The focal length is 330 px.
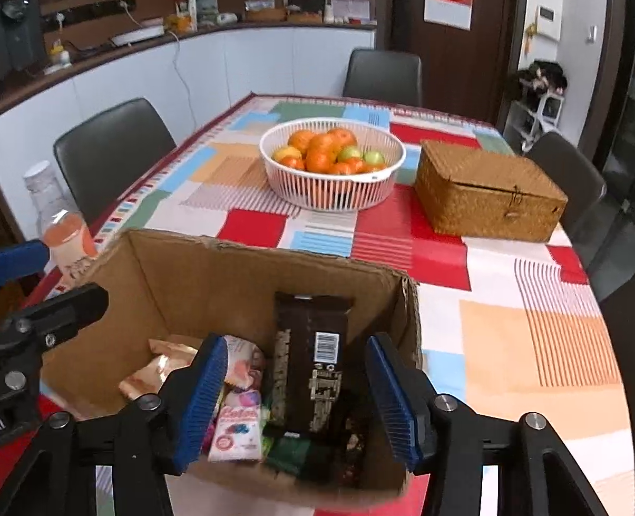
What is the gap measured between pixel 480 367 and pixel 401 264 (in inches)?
6.77

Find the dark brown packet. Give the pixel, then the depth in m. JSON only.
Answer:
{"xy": [311, 353], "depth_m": 0.230}

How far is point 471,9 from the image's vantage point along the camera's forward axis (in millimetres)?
1508

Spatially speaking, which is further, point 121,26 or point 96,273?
point 121,26

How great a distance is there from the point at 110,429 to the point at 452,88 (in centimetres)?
247.5

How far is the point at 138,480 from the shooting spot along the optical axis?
0.048 meters

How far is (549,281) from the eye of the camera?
0.407m

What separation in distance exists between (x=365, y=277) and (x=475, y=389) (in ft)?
0.659

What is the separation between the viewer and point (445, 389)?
0.971 ft

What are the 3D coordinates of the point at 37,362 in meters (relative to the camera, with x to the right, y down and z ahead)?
(-0.093, 0.036, 0.074)

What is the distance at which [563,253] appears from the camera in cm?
45.4

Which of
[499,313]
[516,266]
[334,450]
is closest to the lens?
[334,450]

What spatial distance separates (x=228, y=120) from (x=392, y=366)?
884mm

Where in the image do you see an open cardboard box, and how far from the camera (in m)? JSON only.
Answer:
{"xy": [240, 280], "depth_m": 0.241}

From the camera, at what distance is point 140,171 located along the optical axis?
78.9 centimetres

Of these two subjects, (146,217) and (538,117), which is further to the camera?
(538,117)

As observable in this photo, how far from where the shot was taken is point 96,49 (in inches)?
38.85

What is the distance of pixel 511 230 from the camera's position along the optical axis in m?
0.462

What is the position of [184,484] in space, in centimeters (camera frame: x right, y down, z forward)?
(-11.2, 19.9, 21.6)
